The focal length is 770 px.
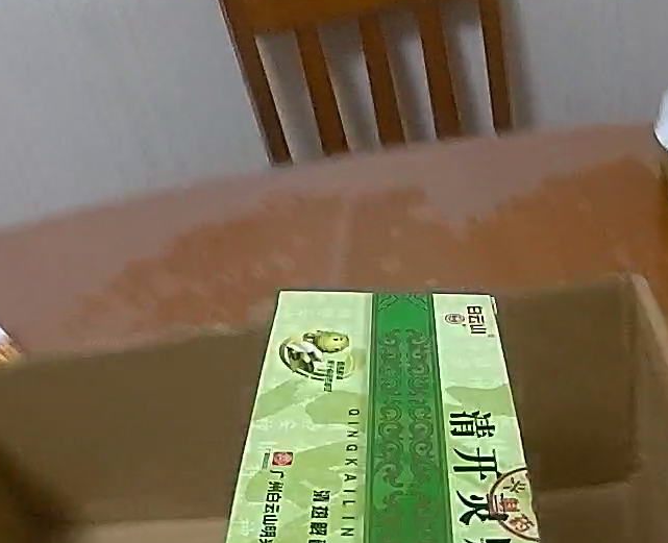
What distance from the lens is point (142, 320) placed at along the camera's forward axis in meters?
0.534

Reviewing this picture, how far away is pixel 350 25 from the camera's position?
1080 mm

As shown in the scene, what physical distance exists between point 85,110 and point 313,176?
757 millimetres

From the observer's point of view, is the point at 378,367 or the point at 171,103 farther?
the point at 171,103

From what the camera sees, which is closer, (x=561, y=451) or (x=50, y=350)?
(x=561, y=451)

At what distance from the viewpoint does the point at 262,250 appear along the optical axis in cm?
56.7

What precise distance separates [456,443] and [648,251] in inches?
14.96

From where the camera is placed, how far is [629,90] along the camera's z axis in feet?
3.690

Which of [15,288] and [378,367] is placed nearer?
[378,367]

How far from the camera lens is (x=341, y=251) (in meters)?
0.541

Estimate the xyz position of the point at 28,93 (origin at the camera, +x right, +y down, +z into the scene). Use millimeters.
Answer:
(-519, -318, 1238)

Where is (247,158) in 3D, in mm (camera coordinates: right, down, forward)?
(-142, -187, 1272)

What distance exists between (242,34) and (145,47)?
0.699 feet

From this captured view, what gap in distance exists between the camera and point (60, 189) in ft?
4.418

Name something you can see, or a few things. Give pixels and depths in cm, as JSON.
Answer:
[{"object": "green medicine box", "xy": [392, 519], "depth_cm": 12.1}]

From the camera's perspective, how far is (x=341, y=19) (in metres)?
1.074

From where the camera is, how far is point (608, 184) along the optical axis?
0.541m

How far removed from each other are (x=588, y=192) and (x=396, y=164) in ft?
0.521
